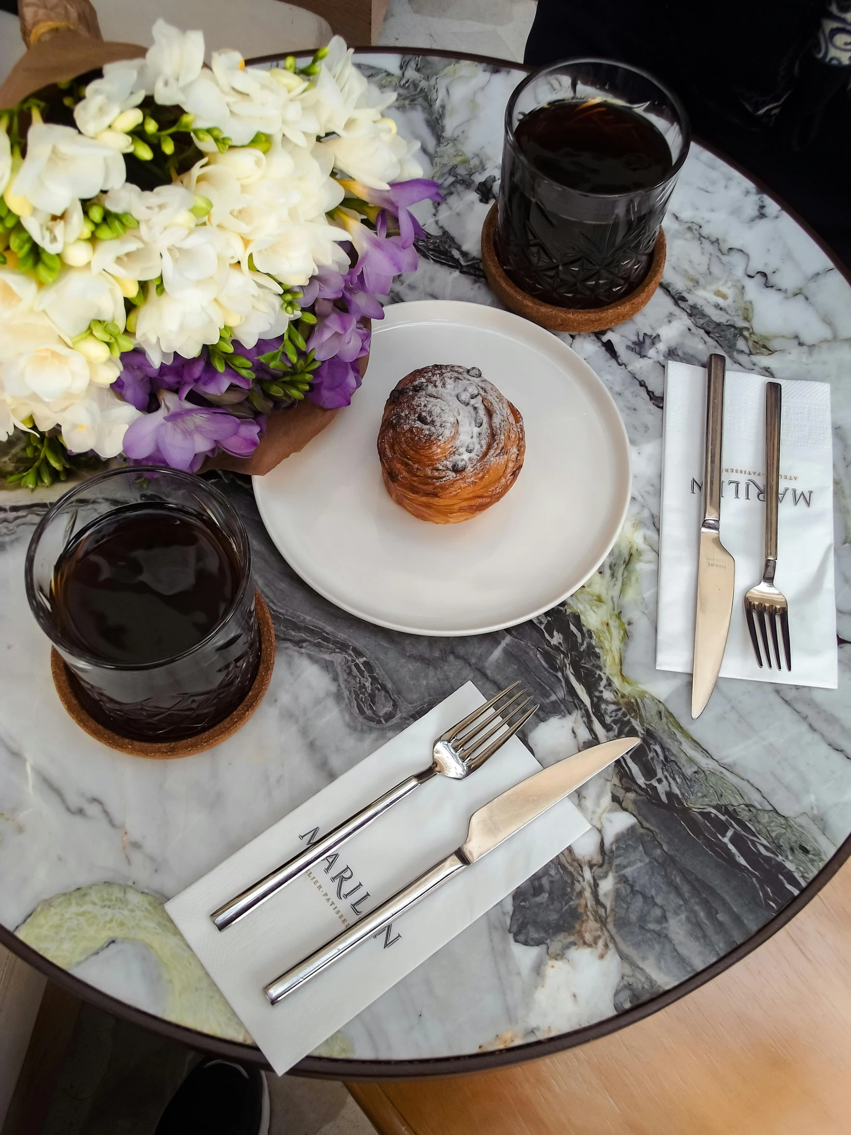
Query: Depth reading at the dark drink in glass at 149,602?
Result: 495 mm
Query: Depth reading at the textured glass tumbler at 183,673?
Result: 479 mm
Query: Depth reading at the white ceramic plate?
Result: 592 mm
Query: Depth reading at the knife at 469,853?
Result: 514 mm
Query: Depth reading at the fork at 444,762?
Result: 536 mm
